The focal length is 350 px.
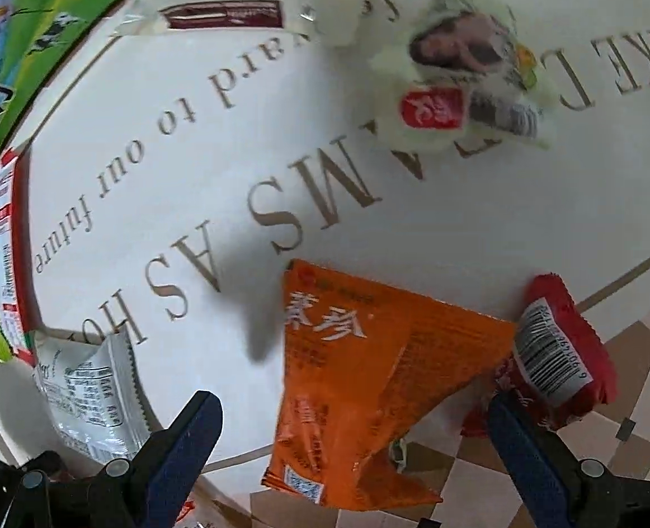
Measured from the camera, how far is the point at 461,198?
0.366ft

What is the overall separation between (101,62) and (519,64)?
0.195 m

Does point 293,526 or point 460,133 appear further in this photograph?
point 293,526

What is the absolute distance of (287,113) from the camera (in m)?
0.119

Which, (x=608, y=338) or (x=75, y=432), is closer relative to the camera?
(x=608, y=338)

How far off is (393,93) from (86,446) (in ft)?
0.810

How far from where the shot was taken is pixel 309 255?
12.5 cm

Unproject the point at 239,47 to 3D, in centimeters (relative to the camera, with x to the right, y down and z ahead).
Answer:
(-3.6, -8.9, 11.8)

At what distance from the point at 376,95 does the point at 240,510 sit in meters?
0.212

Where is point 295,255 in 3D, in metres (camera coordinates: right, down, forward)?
(-0.011, -0.003, 0.126)

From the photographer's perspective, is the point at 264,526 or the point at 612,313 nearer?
the point at 612,313

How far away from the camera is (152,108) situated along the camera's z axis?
0.129m

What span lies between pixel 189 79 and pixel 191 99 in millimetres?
11

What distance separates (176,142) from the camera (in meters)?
0.129

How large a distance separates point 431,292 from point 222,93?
0.111 metres

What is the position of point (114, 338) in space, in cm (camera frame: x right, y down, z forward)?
(-10.8, 3.4, 14.9)

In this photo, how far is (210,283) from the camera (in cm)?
13.4

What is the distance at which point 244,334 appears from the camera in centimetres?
13.4

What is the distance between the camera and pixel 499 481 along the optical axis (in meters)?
0.125

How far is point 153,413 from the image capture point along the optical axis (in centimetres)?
15.1

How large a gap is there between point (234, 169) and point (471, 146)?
0.086 m
